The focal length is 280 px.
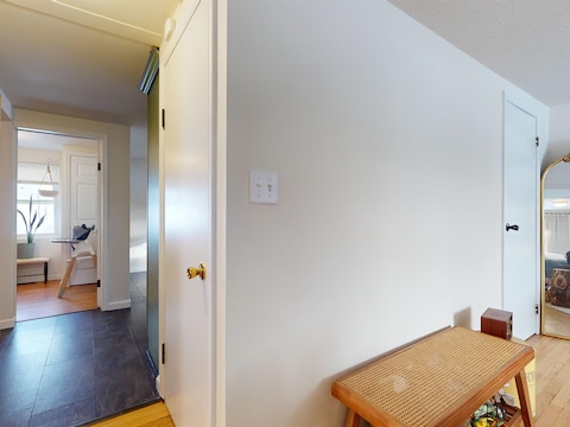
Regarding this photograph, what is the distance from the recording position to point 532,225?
8.98ft

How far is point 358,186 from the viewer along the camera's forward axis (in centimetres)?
127

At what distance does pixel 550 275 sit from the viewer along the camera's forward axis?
9.41ft

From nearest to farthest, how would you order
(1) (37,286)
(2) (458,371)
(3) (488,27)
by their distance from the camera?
(2) (458,371), (3) (488,27), (1) (37,286)

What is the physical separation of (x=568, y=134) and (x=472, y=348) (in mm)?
2721

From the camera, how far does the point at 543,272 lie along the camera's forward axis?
284cm

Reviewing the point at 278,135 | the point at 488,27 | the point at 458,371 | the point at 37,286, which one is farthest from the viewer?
the point at 37,286

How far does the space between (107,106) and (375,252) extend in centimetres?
289

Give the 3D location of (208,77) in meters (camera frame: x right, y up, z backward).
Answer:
(-0.29, 0.50, -1.02)

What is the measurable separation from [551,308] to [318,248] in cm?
319

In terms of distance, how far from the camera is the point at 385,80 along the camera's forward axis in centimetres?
138

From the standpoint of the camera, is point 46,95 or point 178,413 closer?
point 178,413

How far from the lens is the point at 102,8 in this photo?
1432 millimetres

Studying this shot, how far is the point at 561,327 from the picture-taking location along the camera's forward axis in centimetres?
285

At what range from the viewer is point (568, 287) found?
2.86m

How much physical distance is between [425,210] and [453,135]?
543 millimetres

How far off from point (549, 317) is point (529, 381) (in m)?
1.81

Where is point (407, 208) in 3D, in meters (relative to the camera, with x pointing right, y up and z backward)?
(0.63, 0.03, -1.50)

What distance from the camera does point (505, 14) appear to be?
1.54 m

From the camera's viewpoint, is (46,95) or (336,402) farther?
(46,95)

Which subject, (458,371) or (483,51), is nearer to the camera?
(458,371)

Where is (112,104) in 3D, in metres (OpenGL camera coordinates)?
(-1.73, 1.08, -2.69)

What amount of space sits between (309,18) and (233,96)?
487mm
